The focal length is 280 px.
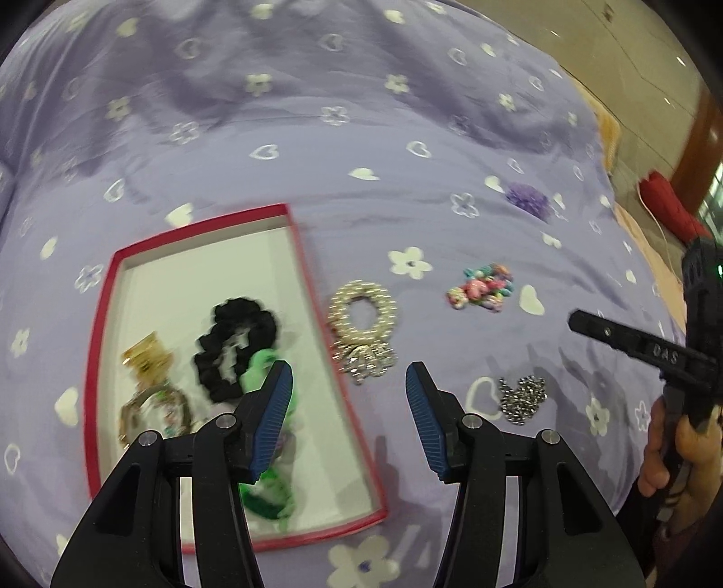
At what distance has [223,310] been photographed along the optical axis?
8.06 inches

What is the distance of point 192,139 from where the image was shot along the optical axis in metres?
0.32

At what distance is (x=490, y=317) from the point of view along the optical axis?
0.810 ft

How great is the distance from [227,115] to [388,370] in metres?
0.42

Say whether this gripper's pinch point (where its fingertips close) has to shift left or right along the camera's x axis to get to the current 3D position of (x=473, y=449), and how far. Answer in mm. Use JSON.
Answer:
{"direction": "right", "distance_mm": 35}

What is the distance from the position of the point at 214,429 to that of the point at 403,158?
421 millimetres

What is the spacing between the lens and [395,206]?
0.32 metres

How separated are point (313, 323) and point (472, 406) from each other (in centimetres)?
14.3

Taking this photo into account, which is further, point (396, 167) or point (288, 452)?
point (396, 167)

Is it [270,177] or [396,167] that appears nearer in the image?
[270,177]

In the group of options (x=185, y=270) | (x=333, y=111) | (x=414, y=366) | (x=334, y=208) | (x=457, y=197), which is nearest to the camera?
(x=414, y=366)

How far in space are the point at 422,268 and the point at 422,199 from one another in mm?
116

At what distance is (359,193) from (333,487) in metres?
0.30

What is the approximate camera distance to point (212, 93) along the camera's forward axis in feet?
1.00

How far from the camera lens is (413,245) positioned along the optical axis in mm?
287

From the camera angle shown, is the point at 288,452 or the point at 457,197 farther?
the point at 457,197

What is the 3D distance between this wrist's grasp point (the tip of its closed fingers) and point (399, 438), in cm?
8.3

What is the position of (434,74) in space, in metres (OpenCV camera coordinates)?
(0.159, -0.413, 0.375)

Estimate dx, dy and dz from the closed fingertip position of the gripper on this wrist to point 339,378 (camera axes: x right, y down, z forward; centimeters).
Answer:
(-0.6, 1.9, 5.1)

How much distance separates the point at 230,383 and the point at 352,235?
0.618 feet

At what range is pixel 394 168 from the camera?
0.36m

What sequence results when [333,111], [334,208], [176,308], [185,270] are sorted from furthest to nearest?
[333,111], [334,208], [185,270], [176,308]

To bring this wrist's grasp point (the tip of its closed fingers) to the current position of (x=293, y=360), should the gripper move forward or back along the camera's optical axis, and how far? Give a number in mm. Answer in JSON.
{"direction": "forward", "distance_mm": 74}

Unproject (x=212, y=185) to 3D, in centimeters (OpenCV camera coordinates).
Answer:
(-17.9, -14.7, 31.3)

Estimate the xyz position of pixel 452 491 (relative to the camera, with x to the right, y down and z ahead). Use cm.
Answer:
(6.9, 12.9, 14.4)

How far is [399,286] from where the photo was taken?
0.839 feet

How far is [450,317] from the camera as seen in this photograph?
0.791ft
